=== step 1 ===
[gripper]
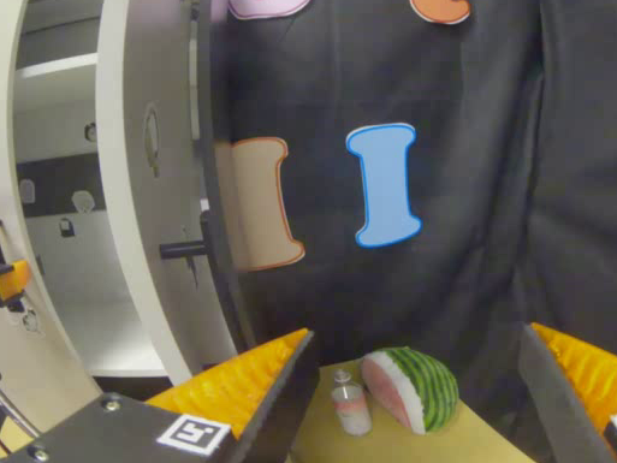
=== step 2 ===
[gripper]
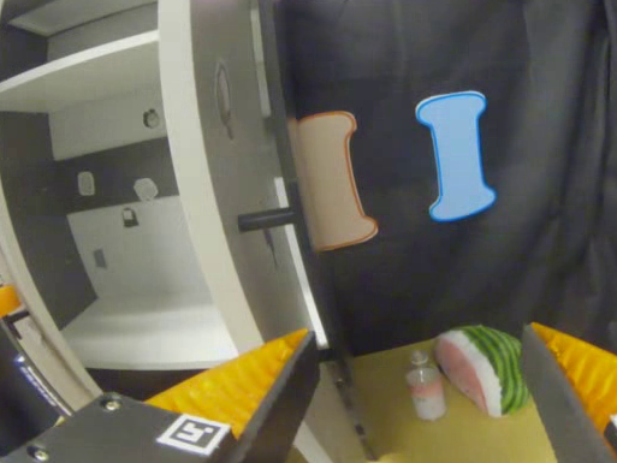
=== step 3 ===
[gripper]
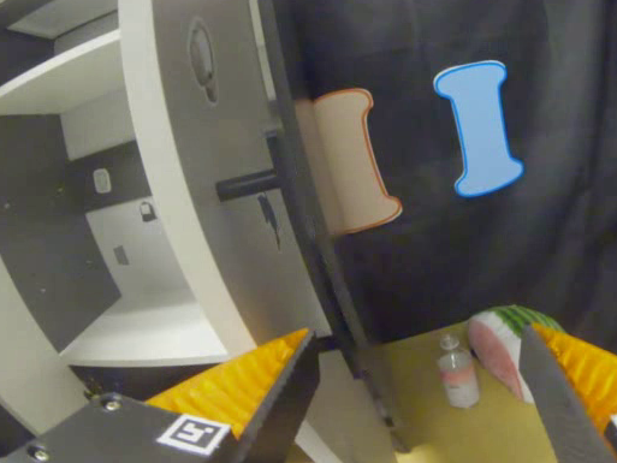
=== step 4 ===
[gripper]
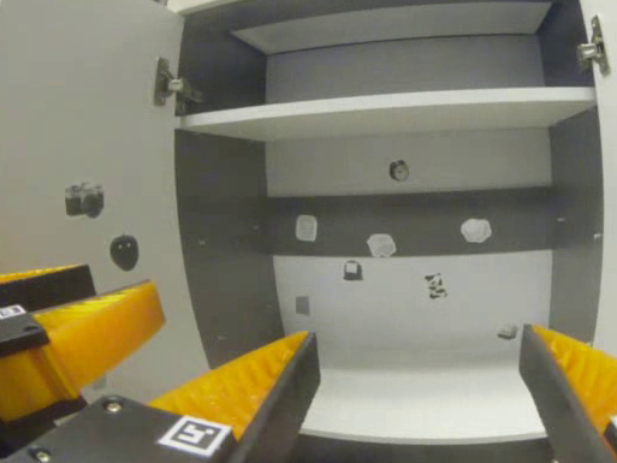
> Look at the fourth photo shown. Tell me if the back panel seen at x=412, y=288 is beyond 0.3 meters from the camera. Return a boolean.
true
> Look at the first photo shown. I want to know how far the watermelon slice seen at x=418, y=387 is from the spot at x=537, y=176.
~0.516 meters
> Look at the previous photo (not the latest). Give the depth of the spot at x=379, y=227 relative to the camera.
~0.700 meters
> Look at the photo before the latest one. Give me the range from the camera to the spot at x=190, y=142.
~0.137 meters
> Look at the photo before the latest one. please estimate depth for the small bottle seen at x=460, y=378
~0.542 meters
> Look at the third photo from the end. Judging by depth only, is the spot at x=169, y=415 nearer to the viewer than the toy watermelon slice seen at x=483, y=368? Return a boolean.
true
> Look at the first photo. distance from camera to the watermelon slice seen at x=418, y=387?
~0.603 meters
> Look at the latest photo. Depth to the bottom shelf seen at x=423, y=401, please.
~0.500 meters
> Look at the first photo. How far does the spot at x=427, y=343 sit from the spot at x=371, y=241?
~0.345 meters
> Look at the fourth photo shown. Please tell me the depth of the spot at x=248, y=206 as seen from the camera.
~0.609 meters
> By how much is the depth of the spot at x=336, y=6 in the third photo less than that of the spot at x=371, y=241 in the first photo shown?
0.208 meters
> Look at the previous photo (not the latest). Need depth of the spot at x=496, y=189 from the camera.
~0.641 meters
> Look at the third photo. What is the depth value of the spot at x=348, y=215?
~0.687 meters
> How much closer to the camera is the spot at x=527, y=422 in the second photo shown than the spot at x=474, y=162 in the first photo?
0.162 meters
